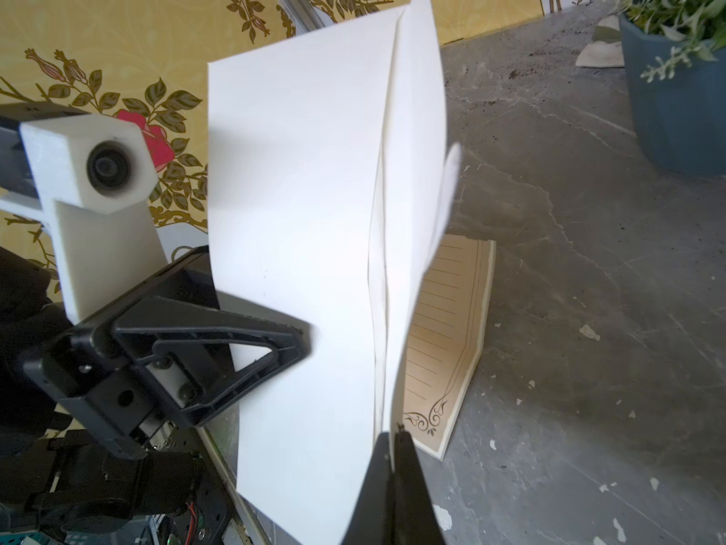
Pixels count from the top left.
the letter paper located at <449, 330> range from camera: 0.298 meters.
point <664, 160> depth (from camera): 0.235 meters.
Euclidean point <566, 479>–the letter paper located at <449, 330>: 0.138 meters.
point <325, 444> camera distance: 0.161 meters.
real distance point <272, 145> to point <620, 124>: 0.345 meters.
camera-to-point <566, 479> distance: 0.202 meters.
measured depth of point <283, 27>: 0.673 meters.
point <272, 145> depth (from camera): 0.146 meters.
